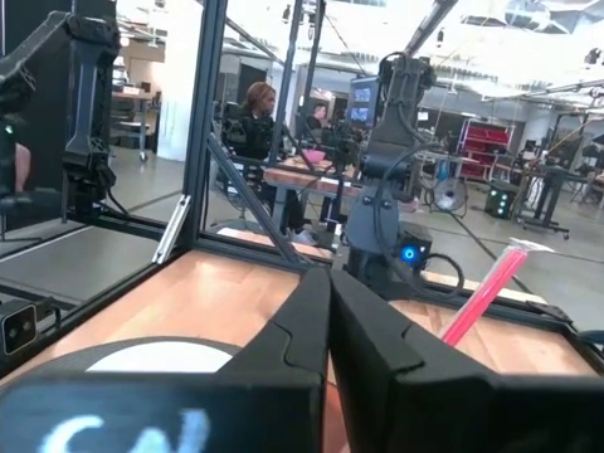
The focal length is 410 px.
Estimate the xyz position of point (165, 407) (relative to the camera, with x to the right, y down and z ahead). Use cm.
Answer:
(-1.2, 1.6, 3.5)

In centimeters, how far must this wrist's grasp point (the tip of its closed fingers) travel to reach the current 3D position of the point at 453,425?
6.8

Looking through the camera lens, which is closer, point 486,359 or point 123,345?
point 123,345

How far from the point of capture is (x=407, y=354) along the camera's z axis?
6.3 centimetres

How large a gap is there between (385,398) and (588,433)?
2.9 cm

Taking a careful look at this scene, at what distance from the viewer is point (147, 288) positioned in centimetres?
68.0

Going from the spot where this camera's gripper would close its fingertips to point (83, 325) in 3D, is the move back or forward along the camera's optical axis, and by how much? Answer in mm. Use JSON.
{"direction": "forward", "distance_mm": 431}

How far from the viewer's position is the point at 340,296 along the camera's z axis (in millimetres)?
89

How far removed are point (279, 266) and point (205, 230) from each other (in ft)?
0.64

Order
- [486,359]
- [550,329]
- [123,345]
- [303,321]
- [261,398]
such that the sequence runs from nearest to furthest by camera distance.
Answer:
1. [261,398]
2. [303,321]
3. [123,345]
4. [486,359]
5. [550,329]

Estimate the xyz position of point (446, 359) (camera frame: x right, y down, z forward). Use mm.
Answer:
(22, 20, 62)

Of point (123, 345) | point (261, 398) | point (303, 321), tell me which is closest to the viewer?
point (261, 398)

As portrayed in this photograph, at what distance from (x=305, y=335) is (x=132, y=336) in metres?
0.53

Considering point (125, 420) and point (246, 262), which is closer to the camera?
point (125, 420)

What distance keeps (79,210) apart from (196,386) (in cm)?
104.5

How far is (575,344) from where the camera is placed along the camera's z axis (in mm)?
738

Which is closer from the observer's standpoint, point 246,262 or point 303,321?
point 303,321

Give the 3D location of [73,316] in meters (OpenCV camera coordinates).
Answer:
(-0.308, 0.121, 0.536)

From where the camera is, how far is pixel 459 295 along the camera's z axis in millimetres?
862

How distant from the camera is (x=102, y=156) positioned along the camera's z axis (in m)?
0.90

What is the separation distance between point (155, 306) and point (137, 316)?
0.04 m

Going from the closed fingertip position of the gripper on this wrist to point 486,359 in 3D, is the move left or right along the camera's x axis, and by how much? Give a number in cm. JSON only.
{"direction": "right", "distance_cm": 27.7}

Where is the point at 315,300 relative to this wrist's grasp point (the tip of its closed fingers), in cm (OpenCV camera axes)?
(-0.4, -0.3, -2.4)

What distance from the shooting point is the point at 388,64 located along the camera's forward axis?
63.3cm

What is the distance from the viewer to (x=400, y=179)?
1.818ft

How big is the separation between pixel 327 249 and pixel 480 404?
1.00m

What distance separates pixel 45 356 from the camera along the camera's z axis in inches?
18.17
